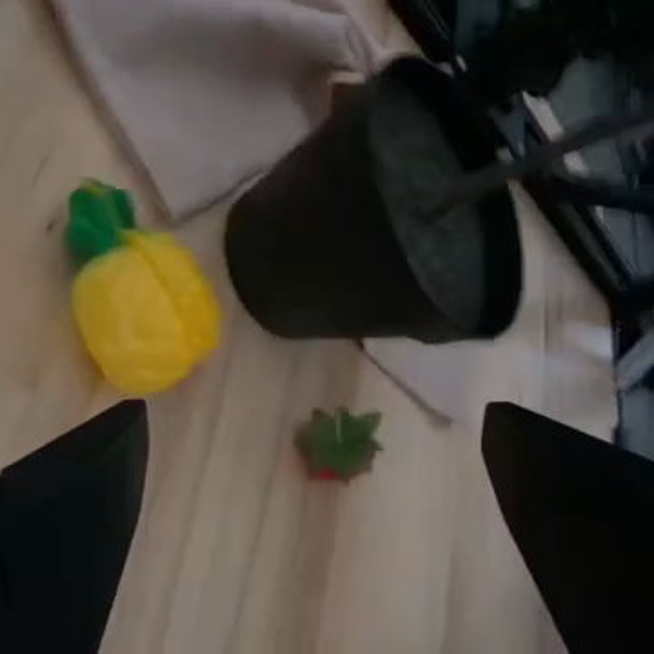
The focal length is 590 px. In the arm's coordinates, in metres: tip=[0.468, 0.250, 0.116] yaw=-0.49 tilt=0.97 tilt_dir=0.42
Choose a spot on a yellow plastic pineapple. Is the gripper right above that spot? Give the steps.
Yellow plastic pineapple: at (146, 309)
Going straight down, the gripper lands at: (50, 489)
Offset right in the image ≈ 0.008 m
Offset up in the image ≈ 0.055 m
Image right, in the arm's axes = (cos(yaw), sin(yaw)) = (cos(-0.49), sin(-0.49)) = (0.882, -0.471)
Image up, in the arm's axes = (-sin(yaw), cos(yaw)) = (0.471, 0.882)
Move = offset right * image right + offset up * image up = 0.008 * (0.882, -0.471) + 0.055 * (0.471, 0.882) = (0.033, 0.045) m
New position = tip + move = (0.468, 0.250) + (0.033, 0.045) = (0.501, 0.295) m
Length of the move = sqrt(0.033^2 + 0.045^2) = 0.056 m
Lined up (within 0.02 m)? 0.056 >= 0.02, so no
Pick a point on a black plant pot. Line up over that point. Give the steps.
Black plant pot: at (356, 266)
Going straight down, the gripper lands at: (50, 489)
Offset right in the image ≈ 0.077 m
Offset up in the image ≈ 0.082 m
Image right, in the arm's axes = (cos(yaw), sin(yaw)) = (cos(-0.49), sin(-0.49)) = (0.882, -0.471)
Image up, in the arm's axes = (-sin(yaw), cos(yaw)) = (0.471, 0.882)
Move = offset right * image right + offset up * image up = 0.077 * (0.882, -0.471) + 0.082 * (0.471, 0.882) = (0.107, 0.036) m
New position = tip + move = (0.468, 0.250) + (0.107, 0.036) = (0.575, 0.286) m
Length of the move = sqrt(0.107^2 + 0.036^2) = 0.113 m
Lined up to begin with (within 0.02 m)? 0.113 >= 0.02, so no
